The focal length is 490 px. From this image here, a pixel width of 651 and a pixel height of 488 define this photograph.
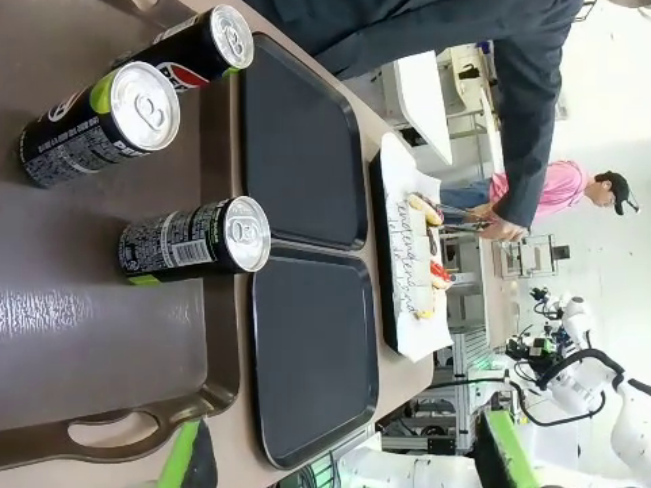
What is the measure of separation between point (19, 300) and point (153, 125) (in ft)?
0.496

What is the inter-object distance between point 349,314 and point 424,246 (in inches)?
12.49

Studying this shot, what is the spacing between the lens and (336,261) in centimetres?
72.4

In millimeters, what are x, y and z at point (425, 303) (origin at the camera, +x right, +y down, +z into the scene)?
(198, 117, 952)

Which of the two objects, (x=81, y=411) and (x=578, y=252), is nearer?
(x=81, y=411)

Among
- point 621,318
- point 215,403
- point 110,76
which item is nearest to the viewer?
point 110,76

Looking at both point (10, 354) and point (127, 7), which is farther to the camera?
point (127, 7)

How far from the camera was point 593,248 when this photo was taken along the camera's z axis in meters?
3.931

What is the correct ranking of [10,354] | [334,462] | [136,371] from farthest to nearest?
1. [334,462]
2. [136,371]
3. [10,354]

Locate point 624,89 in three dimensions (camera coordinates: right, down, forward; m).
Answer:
(2.631, -1.397, 3.633)

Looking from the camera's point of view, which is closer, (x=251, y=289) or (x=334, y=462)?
(x=251, y=289)

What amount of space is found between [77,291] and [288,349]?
0.982 feet

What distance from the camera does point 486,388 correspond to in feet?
8.646

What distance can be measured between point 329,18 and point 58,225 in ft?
1.781

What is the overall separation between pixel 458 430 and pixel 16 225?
278.2 centimetres

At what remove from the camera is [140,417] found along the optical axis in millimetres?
358

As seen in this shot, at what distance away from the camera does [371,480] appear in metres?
1.022

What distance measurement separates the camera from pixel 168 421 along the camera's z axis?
0.368 meters

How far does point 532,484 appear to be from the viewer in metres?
0.086

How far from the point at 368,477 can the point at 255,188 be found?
2.554 feet

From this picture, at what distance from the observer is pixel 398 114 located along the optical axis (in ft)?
4.715

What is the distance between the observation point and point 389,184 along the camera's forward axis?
88.8 cm

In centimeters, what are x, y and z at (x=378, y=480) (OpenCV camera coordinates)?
(12.0, 53.4, 101.6)
